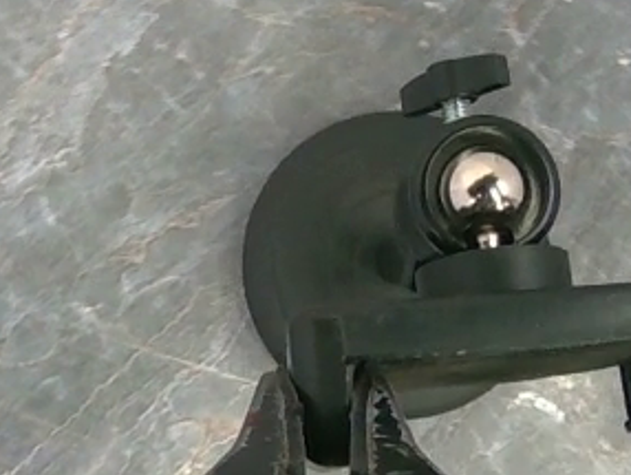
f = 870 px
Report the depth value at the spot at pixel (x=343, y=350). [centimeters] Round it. Approximately 13 centimeters.
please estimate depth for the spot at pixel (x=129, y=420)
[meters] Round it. Roughly 0.32 meters from the viewpoint.
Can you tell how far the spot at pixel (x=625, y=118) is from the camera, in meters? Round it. Its depth is about 0.33 meters.
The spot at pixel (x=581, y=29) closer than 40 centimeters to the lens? yes
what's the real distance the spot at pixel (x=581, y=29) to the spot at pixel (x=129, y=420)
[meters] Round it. roughly 0.23 meters
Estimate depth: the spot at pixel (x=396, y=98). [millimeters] Depth: 333 millimeters.
